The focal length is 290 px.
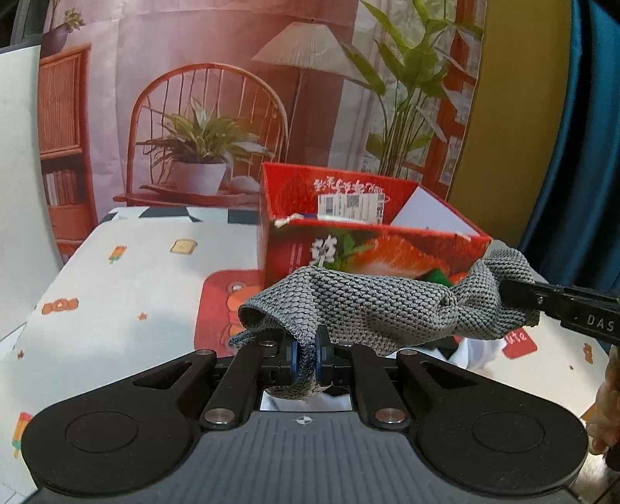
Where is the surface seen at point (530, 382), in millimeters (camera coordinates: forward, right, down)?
(300, 329, 173)

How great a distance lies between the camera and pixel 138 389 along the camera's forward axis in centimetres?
6.3

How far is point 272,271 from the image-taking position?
331 millimetres

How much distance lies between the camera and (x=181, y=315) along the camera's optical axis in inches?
13.35

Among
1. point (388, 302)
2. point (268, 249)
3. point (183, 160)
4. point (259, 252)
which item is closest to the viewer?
point (388, 302)

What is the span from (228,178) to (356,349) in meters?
0.659

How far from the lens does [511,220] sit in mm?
733

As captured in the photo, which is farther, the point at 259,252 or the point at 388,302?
the point at 259,252

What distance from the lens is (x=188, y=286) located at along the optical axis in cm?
38.2

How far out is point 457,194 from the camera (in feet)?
2.534

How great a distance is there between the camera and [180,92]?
1.761 ft

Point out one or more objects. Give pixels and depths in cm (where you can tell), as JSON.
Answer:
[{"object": "blue curtain", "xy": [581, 136]}, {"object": "tablecloth", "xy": [128, 295], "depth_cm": 34.6}, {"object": "grey knitted cloth", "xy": [372, 306], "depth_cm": 14.1}, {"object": "red strawberry box", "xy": [372, 248], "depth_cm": 33.0}]

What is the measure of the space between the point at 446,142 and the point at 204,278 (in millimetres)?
704

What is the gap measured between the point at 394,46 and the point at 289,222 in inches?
22.70

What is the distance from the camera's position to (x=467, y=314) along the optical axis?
169mm

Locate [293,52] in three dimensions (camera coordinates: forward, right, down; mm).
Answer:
(523, -24, -467)

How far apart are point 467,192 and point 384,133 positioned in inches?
12.70

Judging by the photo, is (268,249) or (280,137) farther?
(280,137)
